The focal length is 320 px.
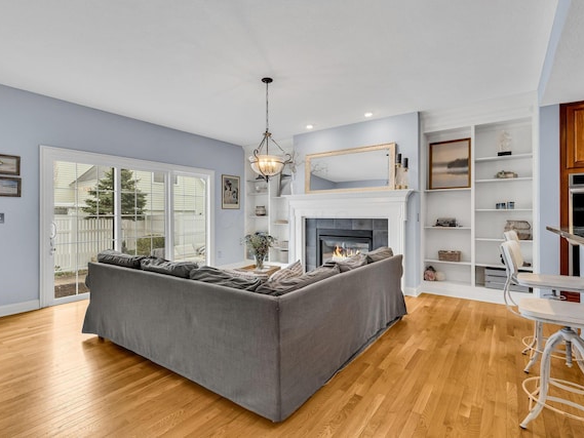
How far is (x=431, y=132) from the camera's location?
4824mm

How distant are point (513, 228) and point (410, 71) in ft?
8.65

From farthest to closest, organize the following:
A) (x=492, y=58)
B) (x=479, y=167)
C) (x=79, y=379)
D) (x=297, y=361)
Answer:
1. (x=479, y=167)
2. (x=492, y=58)
3. (x=79, y=379)
4. (x=297, y=361)

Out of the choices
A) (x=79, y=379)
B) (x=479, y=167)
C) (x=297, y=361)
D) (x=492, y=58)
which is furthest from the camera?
(x=479, y=167)

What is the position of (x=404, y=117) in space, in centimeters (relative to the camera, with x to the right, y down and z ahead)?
(167, -152, 476)

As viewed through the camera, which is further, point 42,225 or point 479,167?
point 479,167

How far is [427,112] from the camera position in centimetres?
471

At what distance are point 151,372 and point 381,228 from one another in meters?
3.72

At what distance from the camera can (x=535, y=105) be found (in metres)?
3.98

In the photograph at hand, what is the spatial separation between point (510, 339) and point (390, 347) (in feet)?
4.00

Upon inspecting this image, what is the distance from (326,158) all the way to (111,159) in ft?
11.2

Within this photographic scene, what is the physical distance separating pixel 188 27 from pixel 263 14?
25.1 inches

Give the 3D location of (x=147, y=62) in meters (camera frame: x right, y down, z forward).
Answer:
(-1.43, -1.55, 3.07)

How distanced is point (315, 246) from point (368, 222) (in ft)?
3.61

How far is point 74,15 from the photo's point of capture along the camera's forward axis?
2.35 m

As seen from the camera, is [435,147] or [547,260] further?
[435,147]

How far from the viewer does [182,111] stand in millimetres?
4544

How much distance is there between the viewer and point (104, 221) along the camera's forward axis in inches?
179

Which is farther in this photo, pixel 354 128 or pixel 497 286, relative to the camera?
pixel 354 128

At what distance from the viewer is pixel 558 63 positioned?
273 centimetres

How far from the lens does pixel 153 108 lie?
4.39 m

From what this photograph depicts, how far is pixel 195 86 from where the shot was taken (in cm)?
368

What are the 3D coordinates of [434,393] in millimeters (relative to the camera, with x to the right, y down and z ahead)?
(960, 1177, 2161)
